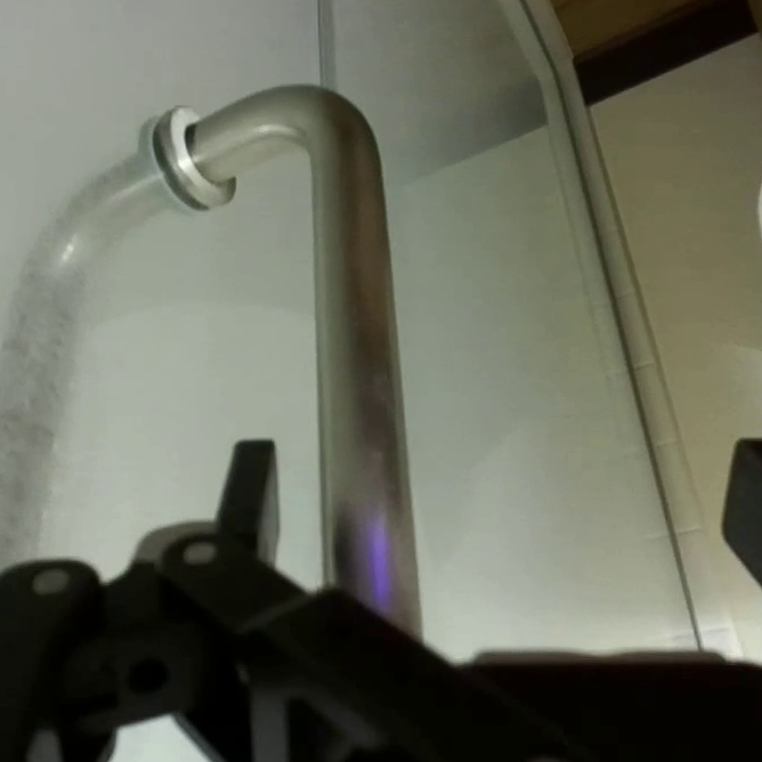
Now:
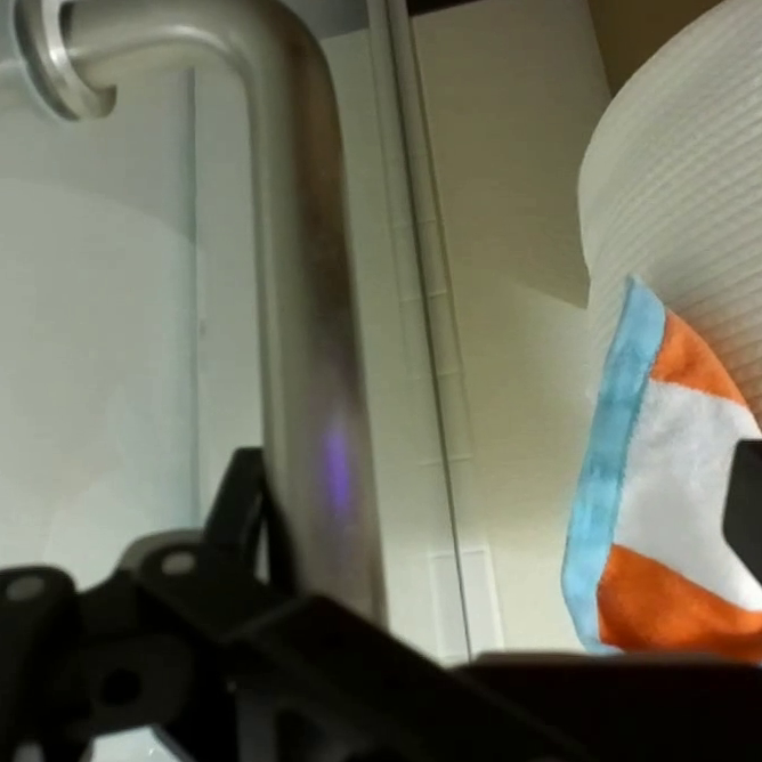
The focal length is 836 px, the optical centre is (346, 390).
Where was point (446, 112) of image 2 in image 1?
[634, 187]
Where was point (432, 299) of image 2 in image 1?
[639, 369]
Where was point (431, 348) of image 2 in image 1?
[643, 419]
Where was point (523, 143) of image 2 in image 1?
[719, 204]
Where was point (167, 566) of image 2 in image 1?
on the gripper
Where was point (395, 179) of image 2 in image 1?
[588, 259]
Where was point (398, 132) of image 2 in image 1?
[587, 214]
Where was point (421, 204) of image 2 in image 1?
[617, 279]
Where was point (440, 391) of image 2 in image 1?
[658, 462]
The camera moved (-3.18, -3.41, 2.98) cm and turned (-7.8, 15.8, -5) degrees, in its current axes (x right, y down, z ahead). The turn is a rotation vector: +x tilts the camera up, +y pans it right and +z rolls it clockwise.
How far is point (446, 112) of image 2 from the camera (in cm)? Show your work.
In image 1: (634, 187)
Lens distortion: small
With the camera's turn undone = (634, 187) rotated by (7.8, -15.8, 5) degrees = (420, 93)
Parallax in x = 420 − 446 = -26 px
Pixels from centre = 420 − 346 = 74 px
Depth = (focal length × move right − pixels from centre × move ahead) ÷ parallax = (836 × (-3.18) − 74 × 2.98) ÷ (-26) = (-2658.48 − 220.52) ÷ (-26) = -2879 ÷ (-26) = 110.7 cm
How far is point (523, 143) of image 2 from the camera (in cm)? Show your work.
In image 1: (719, 204)
Lens distortion: small
With the camera's turn undone = (719, 204) rotated by (7.8, -15.8, 5) degrees = (494, 123)
Parallax in x = 494 − 523 = -29 px
Pixels from centre = 494 − 346 = 148 px
Depth = (focal length × move right − pixels from centre × move ahead) ÷ parallax = (836 × (-3.18) − 148 × 2.98) ÷ (-29) = (-2658.48 − 441.04) ÷ (-29) = -3099.52 ÷ (-29) = 106.9 cm
